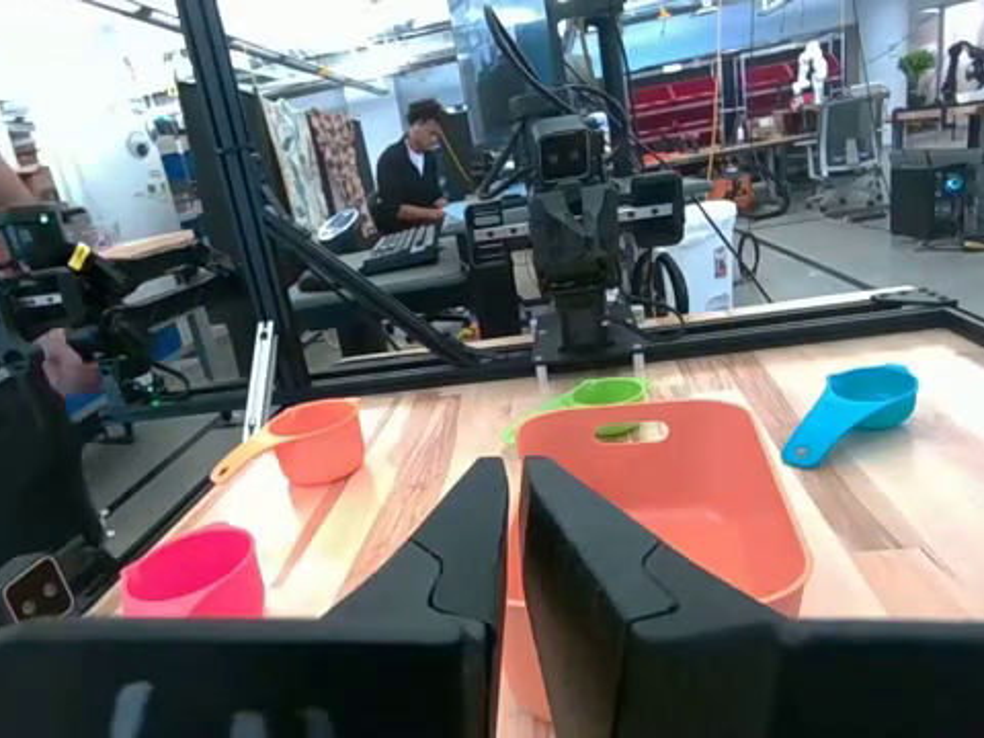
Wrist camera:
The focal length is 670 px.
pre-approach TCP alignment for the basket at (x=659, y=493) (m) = right: 0.124, down: 0.171
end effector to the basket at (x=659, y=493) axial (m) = 0.286
